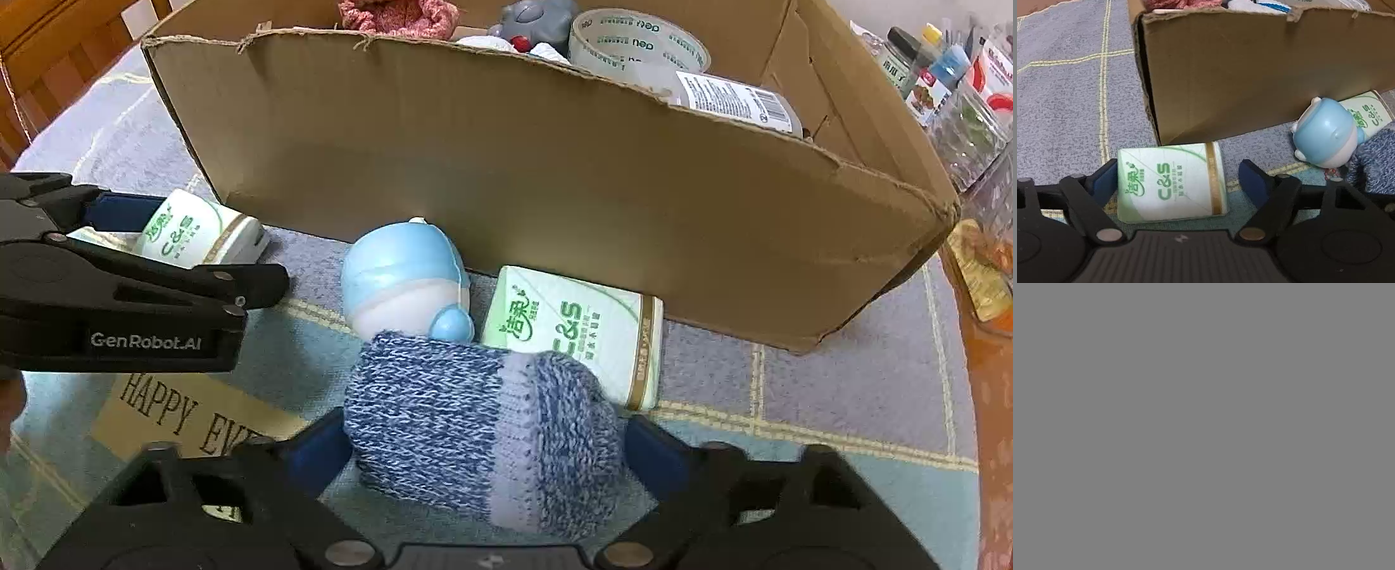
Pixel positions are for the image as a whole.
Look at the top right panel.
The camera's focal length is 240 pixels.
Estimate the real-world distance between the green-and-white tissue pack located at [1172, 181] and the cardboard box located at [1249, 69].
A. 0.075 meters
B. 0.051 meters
A
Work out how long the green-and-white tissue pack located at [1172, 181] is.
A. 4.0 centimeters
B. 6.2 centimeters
B
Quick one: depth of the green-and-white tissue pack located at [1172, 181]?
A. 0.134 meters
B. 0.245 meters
A
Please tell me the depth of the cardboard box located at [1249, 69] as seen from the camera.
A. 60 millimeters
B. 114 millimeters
B
